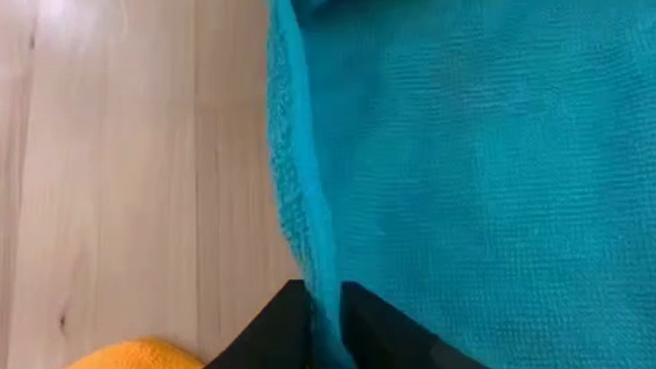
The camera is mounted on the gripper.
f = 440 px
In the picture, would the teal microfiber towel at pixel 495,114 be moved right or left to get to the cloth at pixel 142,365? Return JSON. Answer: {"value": "left"}
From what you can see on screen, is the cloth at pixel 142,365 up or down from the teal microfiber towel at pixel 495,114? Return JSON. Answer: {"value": "down"}
